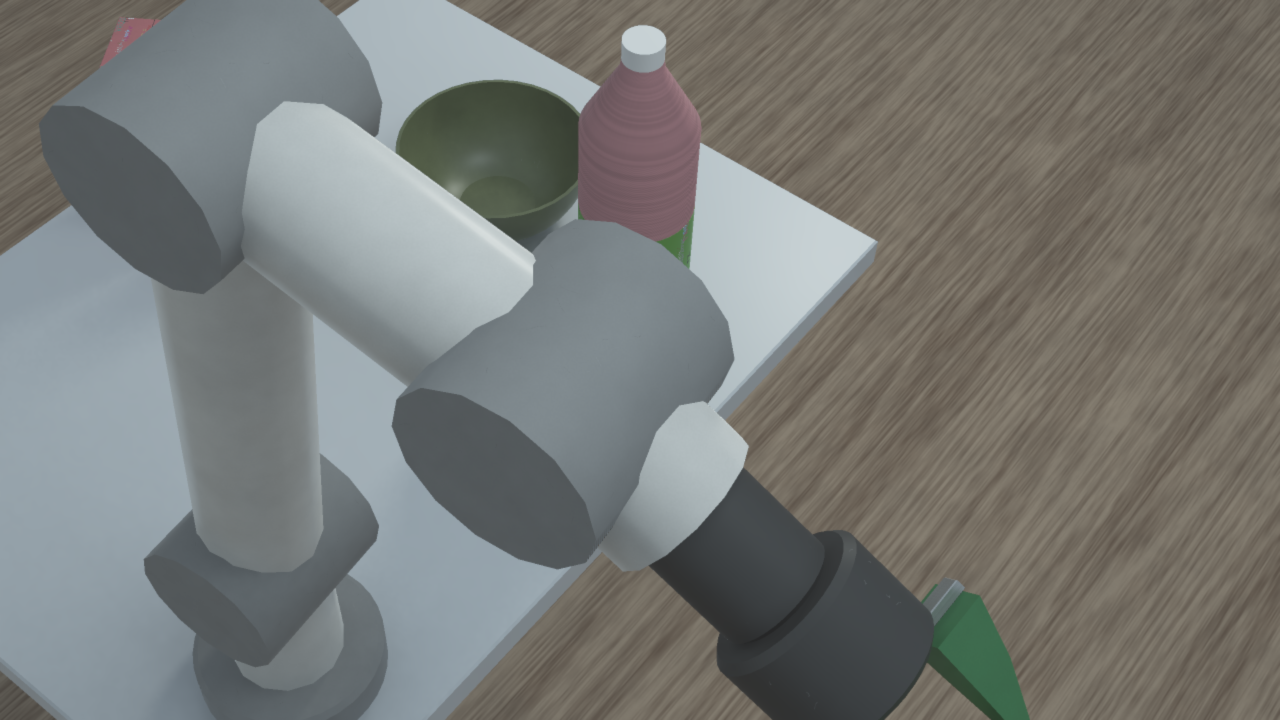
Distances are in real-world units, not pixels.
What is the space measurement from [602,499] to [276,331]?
0.782 ft

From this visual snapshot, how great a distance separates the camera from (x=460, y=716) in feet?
6.011

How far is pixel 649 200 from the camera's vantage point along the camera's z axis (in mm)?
1179

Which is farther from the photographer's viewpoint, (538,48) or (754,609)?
(538,48)

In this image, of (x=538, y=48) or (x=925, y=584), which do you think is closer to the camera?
(x=925, y=584)

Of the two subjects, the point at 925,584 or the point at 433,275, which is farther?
the point at 925,584

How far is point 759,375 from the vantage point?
1357mm

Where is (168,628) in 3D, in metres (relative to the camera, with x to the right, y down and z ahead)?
(-0.336, 0.192, 1.178)

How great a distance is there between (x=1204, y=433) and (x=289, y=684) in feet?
4.567

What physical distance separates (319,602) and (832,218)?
61.9 centimetres

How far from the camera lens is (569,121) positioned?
143.1cm

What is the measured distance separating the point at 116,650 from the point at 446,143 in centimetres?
52.7

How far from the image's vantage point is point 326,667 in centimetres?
111.7

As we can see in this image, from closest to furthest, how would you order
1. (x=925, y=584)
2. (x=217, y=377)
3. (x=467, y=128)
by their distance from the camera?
(x=217, y=377) → (x=467, y=128) → (x=925, y=584)

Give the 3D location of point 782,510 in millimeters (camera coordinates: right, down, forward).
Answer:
(61, 64, 701)

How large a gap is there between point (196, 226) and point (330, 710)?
51.7 cm

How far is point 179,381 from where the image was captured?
2.752 ft

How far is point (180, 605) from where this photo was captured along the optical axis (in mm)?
1034

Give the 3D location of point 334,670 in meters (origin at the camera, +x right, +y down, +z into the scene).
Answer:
(-0.208, 0.211, 1.123)

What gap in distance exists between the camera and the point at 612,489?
25.35 inches

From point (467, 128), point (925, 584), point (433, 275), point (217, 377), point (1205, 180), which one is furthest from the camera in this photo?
point (1205, 180)

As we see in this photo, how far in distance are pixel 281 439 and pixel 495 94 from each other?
0.635m

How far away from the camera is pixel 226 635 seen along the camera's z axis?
3.358ft
